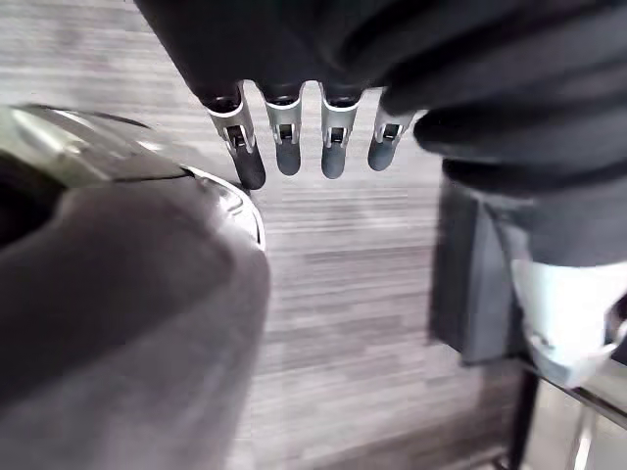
<question>the depth at the spot at column 170, row 401? (in cm) Number only.</question>
<answer>9.2</answer>
<question>the depth at the spot at column 612, row 196? (in cm) Number only.</question>
<answer>6.5</answer>
<question>the depth at the spot at column 217, row 378? (in cm) Number only.</question>
<answer>11.3</answer>
